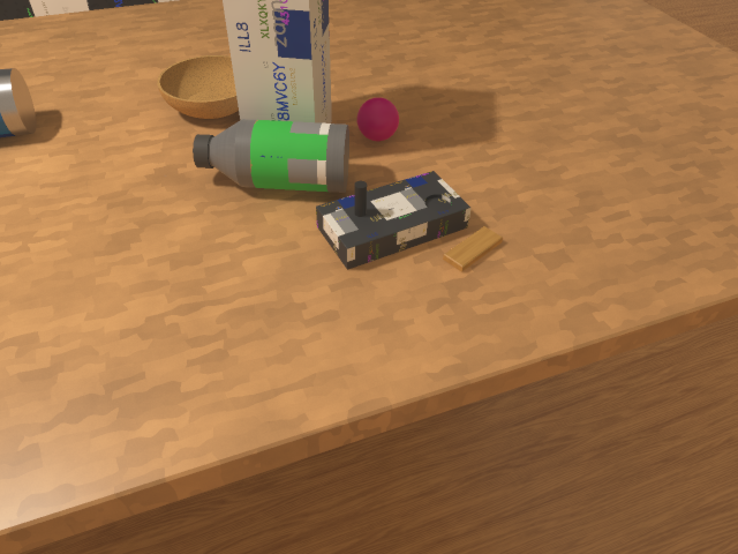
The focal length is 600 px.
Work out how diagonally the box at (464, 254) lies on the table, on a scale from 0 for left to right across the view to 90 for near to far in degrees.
About 44°.

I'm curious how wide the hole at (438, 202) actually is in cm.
About 2.3 centimeters.

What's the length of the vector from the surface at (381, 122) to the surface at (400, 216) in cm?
About 13.7 centimeters.

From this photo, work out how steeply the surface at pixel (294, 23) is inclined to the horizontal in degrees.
About 90°.

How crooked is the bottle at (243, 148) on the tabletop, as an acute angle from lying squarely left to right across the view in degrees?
About 4°.

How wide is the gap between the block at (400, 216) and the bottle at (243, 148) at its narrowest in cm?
About 1.6 centimeters.

